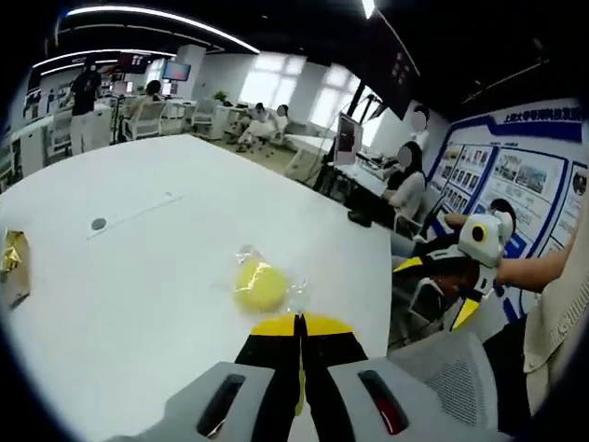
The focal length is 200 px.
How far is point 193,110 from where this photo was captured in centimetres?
298.4

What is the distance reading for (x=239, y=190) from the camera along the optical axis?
23.03 inches

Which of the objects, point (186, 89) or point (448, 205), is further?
point (186, 89)

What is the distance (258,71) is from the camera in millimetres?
4161

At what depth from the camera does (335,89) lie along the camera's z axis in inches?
153.38

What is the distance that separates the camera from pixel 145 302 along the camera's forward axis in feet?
0.682

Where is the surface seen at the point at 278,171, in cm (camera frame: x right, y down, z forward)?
(-27.1, -82.3, 318.8)

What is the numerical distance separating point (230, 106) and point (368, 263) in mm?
4481

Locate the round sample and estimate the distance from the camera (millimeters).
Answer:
(259, 283), 278 millimeters

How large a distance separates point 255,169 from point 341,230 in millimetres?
439

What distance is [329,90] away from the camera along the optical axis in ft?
12.940

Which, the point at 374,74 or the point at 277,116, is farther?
the point at 277,116

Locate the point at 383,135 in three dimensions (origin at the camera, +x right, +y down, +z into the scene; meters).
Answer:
(2.014, -1.947, 3.872)

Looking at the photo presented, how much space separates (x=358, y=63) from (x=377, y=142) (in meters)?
4.020

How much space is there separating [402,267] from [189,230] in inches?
15.51

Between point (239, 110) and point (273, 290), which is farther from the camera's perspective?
point (239, 110)

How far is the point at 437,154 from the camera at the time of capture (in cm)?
337.1

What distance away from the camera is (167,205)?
40.5 centimetres
